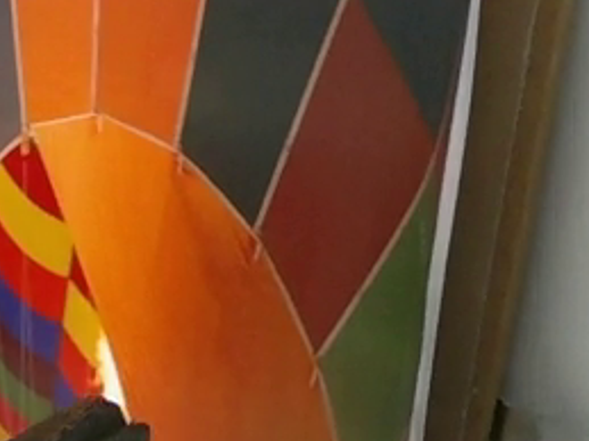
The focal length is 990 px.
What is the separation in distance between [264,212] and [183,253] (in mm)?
30

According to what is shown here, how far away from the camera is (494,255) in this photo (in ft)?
0.529

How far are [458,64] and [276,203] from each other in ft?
0.170

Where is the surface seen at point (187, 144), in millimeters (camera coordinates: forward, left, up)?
(222, 23, 16)

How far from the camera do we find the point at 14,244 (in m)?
0.288

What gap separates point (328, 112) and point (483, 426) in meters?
0.065

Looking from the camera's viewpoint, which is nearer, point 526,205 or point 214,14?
point 526,205

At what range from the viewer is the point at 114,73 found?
0.244 m

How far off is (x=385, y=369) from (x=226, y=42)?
3.07 inches

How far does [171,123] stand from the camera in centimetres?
22.7

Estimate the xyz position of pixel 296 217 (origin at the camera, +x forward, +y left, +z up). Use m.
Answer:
(0.195, -0.001, 0.000)

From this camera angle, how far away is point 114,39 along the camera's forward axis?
243 mm

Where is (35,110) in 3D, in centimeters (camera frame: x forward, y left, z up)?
(27.5, 6.8, 2.9)

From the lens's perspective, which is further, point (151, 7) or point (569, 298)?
point (151, 7)

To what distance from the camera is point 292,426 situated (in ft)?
0.647

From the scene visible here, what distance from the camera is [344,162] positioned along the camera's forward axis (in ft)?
0.607

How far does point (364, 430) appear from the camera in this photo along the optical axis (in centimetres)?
18.2

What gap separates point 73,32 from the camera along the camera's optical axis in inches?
10.16

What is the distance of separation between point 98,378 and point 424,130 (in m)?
0.125

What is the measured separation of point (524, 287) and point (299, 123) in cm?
5.8
